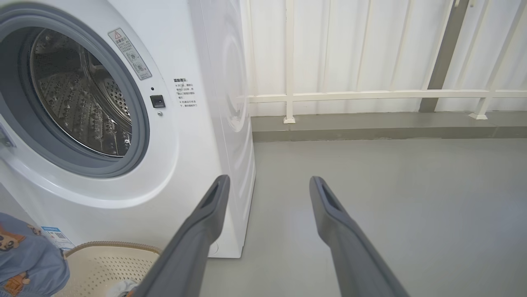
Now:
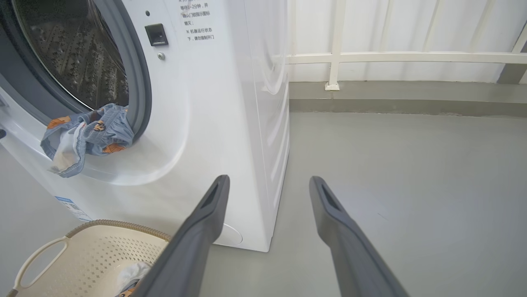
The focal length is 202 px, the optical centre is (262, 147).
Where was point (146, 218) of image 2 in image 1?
[132, 239]
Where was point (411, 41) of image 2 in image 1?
[347, 83]
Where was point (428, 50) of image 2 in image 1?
[360, 90]
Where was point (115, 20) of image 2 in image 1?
[129, 91]
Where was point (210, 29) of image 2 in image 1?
[194, 101]
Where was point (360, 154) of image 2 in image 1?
[313, 175]
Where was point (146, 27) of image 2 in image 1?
[151, 96]
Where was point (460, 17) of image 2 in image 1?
[380, 65]
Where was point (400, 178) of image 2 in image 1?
[343, 191]
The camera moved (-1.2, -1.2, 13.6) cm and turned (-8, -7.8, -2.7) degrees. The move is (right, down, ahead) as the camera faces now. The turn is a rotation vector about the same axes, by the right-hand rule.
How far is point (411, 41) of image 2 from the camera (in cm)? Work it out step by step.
Same point in image 1: (347, 83)
Lens distortion: too large to triangulate
Depth by eye ≈ 83.3 cm
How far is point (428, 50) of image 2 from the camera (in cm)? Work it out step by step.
Same point in image 1: (360, 90)
Lens distortion: too large to triangulate
Depth by eye ≈ 83.4 cm
